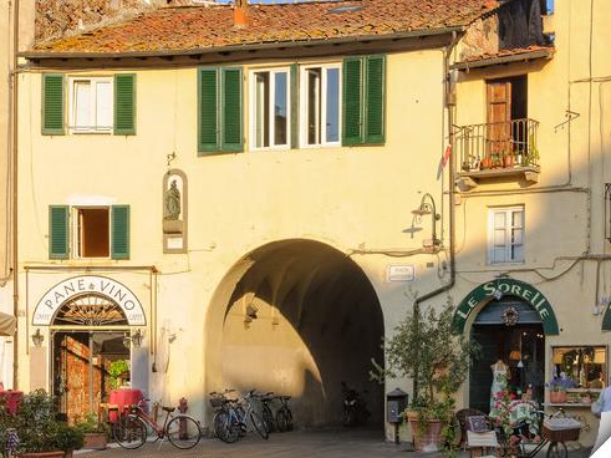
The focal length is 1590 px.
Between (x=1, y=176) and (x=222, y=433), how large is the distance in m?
4.65

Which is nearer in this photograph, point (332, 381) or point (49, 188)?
point (49, 188)

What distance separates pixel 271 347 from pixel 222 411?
132 inches

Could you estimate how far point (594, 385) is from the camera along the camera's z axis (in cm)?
1950

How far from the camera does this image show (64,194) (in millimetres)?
20311

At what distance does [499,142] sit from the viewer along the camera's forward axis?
795 inches

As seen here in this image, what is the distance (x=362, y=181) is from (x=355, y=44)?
76.6 inches

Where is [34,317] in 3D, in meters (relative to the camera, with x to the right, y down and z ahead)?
(-3.47, 1.14, 20.31)

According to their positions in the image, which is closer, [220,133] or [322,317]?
[220,133]

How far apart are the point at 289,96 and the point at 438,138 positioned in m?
2.12

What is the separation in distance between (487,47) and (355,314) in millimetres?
8026

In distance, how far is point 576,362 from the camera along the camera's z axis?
19556 mm

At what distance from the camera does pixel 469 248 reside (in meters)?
20.2

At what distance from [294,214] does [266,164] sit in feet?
2.45

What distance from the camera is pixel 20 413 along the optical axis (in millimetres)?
18269

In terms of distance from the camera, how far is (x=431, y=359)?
2080 cm

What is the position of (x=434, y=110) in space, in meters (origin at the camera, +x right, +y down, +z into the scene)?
(1.65, -1.52, 20.31)

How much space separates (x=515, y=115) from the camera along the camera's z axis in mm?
20119

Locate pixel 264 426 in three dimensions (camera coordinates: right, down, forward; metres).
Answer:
(-0.61, 2.92, 23.55)

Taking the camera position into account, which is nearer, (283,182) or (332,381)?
(283,182)

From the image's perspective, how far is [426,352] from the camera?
20804 millimetres
